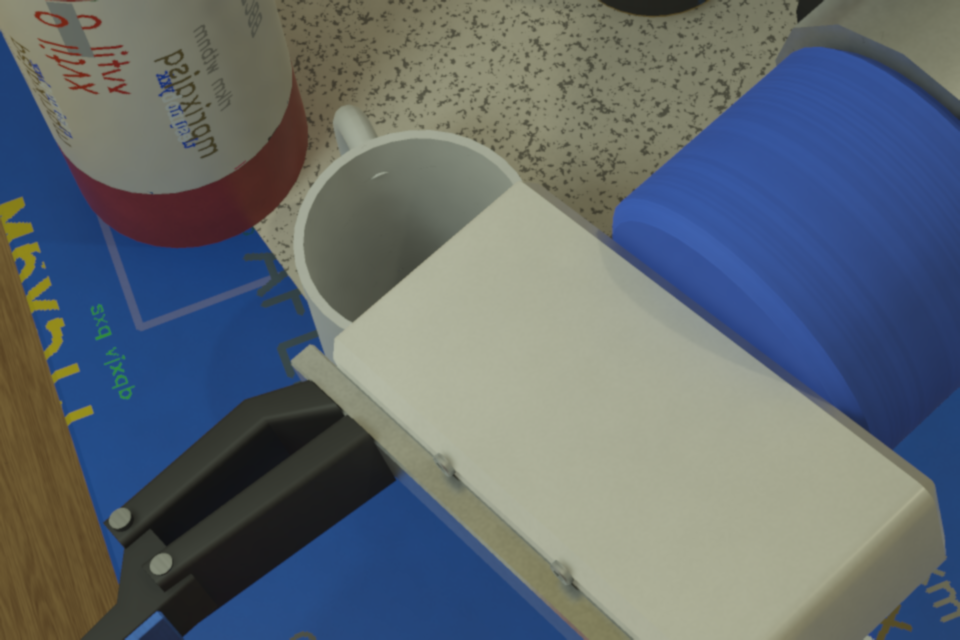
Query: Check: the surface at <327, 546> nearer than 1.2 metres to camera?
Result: yes
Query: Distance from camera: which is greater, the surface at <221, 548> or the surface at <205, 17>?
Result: the surface at <205, 17>
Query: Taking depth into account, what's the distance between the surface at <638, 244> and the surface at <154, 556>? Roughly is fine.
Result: approximately 0.11 metres
